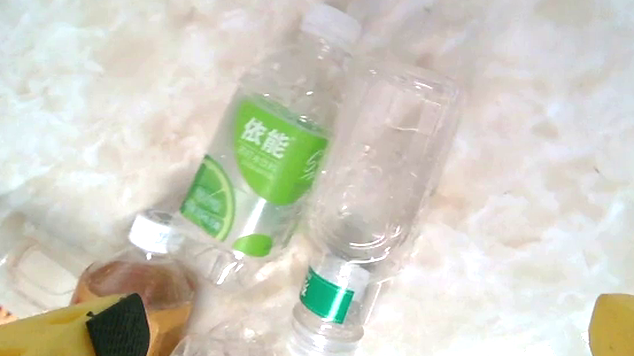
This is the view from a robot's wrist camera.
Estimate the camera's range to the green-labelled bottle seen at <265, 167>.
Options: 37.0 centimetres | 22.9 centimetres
22.9 centimetres
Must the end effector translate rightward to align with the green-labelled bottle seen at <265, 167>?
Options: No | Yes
No
